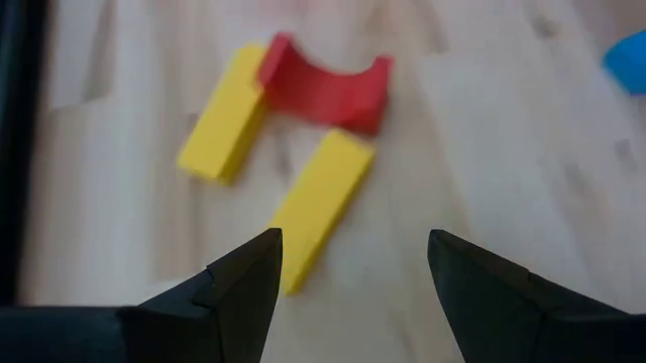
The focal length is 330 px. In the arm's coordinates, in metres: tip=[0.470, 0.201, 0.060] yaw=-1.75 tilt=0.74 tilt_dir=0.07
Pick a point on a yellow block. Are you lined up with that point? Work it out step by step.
Yellow block: pixel (320, 202)
Where the gripper would land if lowered vertically: (369, 260)
Error right in the picture ~ -0.020 m
Error up in the picture ~ 0.025 m
Picture right, in the arm's axes = (cos(yaw), sin(yaw)) = (cos(-1.75), sin(-1.75)) = (-0.178, -0.984)
Picture up, in the arm's axes = (-sin(yaw), cos(yaw)) = (0.984, -0.178)
Move = error right * picture right + error up * picture up = -0.020 * (-0.178, -0.984) + 0.025 * (0.984, -0.178) = (0.028, 0.015) m
Target = tip + move = (0.470, 0.201) + (0.028, 0.015) = (0.498, 0.216) m
Distance to move = sqrt(0.028**2 + 0.015**2) = 0.032 m
Lined up (within 0.02 m)? 0.032 >= 0.02, so no
